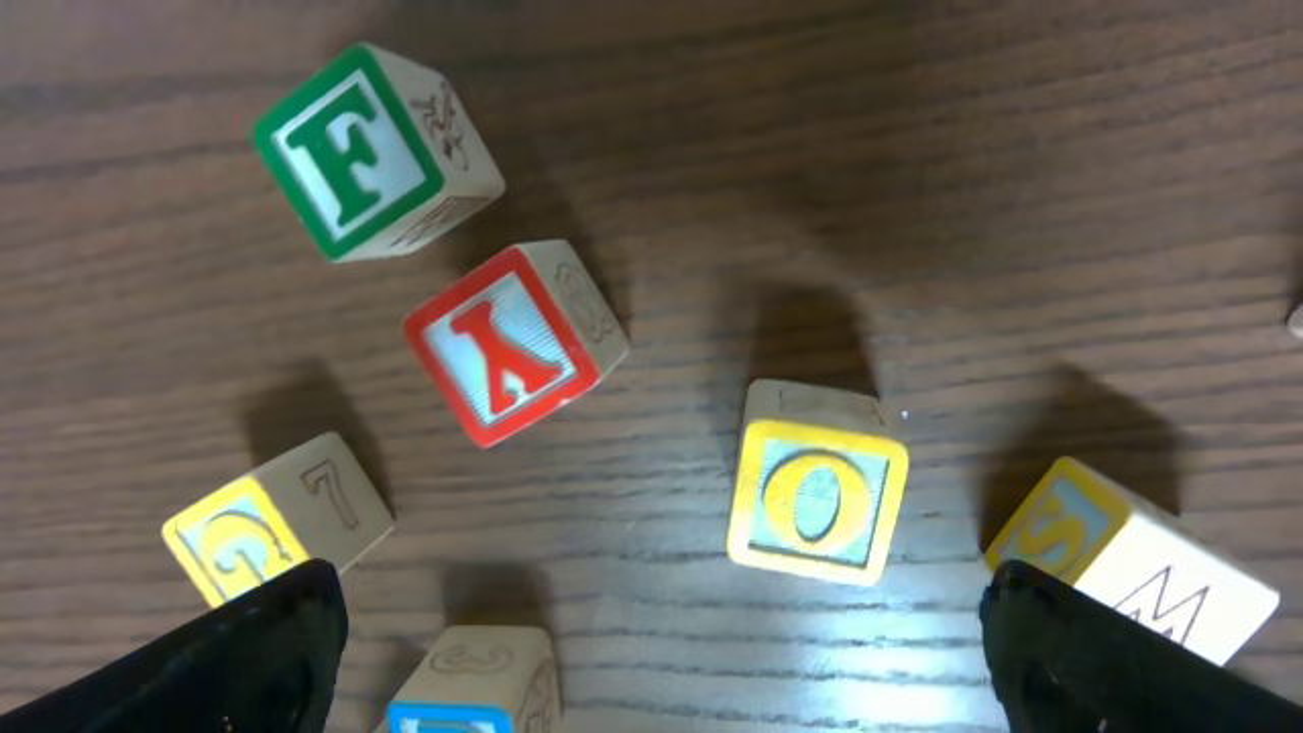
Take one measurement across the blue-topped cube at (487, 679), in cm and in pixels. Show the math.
Physical span: about 3.7 cm
Opposite edges: (408, 679), (558, 679)
Span in pixels = 558 - 408 = 150 px
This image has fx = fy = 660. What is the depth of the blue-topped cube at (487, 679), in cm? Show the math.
Depth = focal length * physical span / span in pixels = 660 * 3.7 / 150 = 16.3 cm
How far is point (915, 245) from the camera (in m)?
0.139
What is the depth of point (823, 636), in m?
0.162
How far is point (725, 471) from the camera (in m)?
0.156
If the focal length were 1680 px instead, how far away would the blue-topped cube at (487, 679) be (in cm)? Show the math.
Depth = focal length * physical span / span in pixels = 1680 * 3.7 / 150 = 41.4 cm
